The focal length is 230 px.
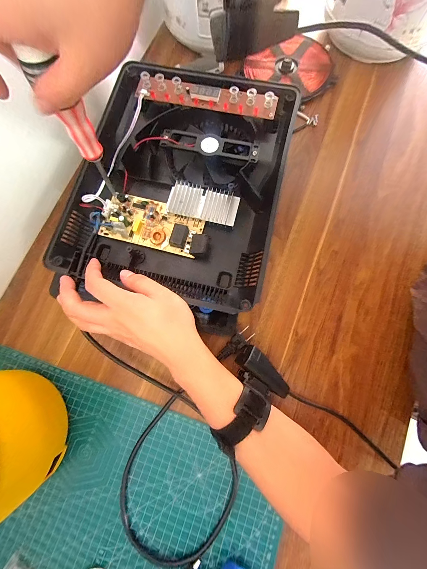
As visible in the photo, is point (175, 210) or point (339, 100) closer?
point (175, 210)

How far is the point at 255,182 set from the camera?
34.3cm

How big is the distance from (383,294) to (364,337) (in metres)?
0.070

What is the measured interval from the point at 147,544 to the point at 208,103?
1.951ft

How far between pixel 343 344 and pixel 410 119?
1.349ft

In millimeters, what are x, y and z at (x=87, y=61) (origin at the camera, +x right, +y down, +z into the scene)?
(-91, -161, 169)

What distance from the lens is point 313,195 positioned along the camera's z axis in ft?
1.237

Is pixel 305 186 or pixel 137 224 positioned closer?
pixel 137 224

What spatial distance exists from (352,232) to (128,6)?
358 millimetres

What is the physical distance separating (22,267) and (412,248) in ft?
1.989

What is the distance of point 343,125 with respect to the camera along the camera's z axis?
39.9cm

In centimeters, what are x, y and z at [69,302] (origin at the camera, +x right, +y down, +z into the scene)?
(-16.0, 2.0, 25.9)

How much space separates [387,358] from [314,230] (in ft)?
0.679

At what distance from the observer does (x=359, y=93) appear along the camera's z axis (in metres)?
0.412

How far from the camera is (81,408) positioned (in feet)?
1.053

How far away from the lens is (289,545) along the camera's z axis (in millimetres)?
285

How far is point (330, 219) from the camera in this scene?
369 mm

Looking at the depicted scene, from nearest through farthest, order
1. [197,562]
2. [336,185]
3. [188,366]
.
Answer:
[188,366]
[197,562]
[336,185]

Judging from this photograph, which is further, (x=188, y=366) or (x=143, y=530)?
(x=143, y=530)

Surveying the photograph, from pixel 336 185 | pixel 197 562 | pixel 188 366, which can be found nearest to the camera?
pixel 188 366

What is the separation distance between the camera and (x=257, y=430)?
239mm

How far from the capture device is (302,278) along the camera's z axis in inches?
13.76

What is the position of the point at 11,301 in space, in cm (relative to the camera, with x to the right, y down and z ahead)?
(-30.9, 2.6, 35.8)
